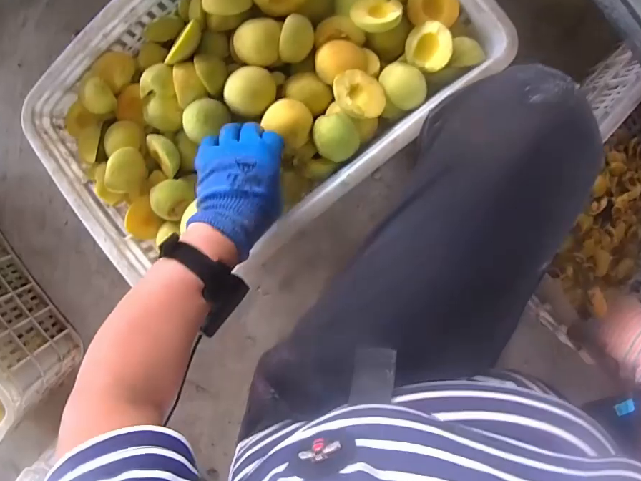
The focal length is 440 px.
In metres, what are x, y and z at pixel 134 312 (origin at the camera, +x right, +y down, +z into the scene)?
(-0.139, 0.053, 0.304)

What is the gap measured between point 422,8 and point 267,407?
1.531 ft

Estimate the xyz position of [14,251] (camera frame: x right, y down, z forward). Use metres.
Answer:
(-0.638, 0.022, 0.750)

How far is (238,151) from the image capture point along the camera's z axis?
1.392ft

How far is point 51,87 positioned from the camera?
1.505 ft

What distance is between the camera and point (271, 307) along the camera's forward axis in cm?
77.8

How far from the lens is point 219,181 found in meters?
0.417

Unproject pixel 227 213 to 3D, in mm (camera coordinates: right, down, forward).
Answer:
(-85, -25, 400)

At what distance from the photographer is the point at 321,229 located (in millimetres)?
749

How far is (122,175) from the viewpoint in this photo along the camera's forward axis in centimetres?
48.6

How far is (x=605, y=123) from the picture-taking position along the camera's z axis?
0.418 metres

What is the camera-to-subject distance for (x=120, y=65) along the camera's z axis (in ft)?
1.611

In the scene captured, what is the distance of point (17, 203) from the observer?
2.441ft
